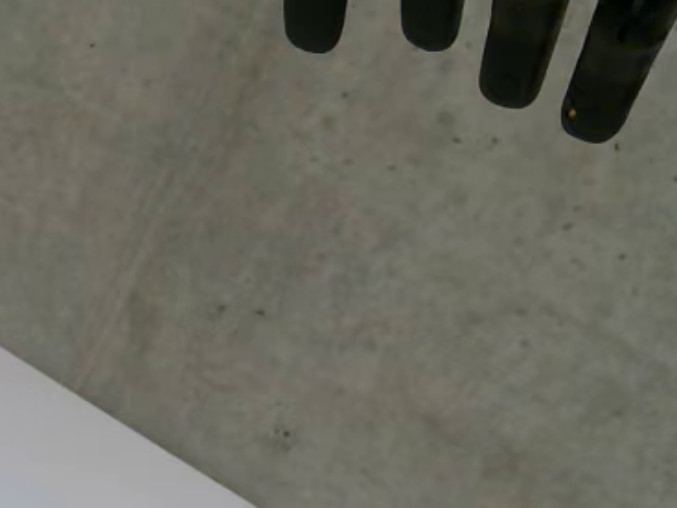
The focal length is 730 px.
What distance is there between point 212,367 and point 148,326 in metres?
0.08

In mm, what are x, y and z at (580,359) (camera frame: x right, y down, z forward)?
(210, 93, 642)

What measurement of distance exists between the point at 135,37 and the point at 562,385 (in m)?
0.51

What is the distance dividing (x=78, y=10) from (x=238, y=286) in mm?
316

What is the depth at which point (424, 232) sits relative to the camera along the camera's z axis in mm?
662

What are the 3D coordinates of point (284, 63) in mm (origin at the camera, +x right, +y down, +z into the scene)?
(-51, -175, 679)

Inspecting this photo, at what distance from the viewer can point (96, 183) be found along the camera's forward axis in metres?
0.71

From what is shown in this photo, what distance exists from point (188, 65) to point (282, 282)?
0.23 metres

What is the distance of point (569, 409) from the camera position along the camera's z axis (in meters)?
0.64

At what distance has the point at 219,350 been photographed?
0.70 metres

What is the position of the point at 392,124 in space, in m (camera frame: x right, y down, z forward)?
(0.048, -0.115, 0.664)

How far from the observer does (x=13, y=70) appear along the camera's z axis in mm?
725

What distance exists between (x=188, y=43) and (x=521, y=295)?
15.26 inches

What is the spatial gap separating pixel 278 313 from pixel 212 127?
18.7 centimetres

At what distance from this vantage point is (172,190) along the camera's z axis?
700mm

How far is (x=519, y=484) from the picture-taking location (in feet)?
2.14

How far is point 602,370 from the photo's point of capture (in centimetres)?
63.9

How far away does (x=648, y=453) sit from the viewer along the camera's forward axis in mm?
634
